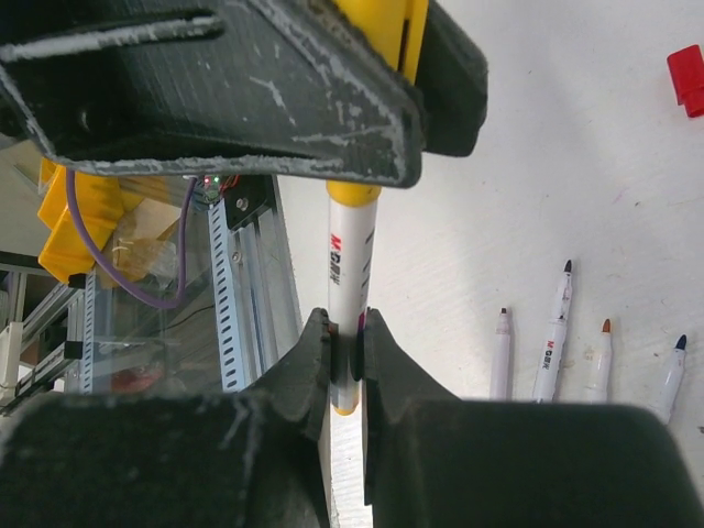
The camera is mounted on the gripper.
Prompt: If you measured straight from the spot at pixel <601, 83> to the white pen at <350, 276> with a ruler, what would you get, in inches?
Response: 9.0 in.

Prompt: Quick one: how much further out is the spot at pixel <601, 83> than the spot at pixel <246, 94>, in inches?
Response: 6.8 in.

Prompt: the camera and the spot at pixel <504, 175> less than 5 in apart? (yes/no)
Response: No.

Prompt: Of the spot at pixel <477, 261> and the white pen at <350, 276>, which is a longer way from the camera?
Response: The spot at pixel <477, 261>.

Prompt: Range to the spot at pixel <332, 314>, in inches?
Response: 4.4 in.

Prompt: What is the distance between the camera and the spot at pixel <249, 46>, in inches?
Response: 2.5 in.

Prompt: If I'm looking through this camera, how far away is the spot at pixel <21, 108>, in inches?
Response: 3.4 in.

